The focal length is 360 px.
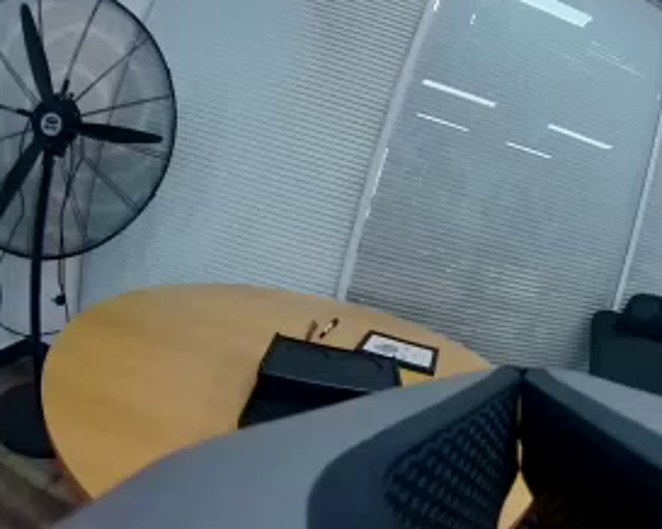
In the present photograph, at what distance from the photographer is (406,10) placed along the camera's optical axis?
1150 mm

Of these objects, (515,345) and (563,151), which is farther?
(515,345)

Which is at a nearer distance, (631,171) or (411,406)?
(411,406)

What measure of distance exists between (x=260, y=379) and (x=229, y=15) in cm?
127.6

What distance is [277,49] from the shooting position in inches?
49.93

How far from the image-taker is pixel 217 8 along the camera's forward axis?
1281 millimetres

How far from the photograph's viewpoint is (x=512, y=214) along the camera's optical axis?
121.1 cm

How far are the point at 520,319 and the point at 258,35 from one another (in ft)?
4.75

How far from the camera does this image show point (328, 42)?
1228mm

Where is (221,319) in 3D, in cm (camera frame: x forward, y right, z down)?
(97.0, -26.4, 13.1)

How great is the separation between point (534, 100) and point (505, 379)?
135.9 centimetres

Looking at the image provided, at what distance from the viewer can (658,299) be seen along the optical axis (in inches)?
39.45

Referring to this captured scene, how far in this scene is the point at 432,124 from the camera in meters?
1.21

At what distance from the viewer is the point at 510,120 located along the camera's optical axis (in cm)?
114.4

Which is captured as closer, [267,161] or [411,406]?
[411,406]

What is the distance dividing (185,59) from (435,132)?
3.202 feet

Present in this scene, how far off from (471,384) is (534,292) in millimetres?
1348

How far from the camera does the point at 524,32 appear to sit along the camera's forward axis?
1.06 metres

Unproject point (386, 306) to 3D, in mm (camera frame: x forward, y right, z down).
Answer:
(1375, 195, 157)

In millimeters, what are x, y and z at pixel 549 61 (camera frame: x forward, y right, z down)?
(1062, 758, -767)

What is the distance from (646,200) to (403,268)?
1035mm
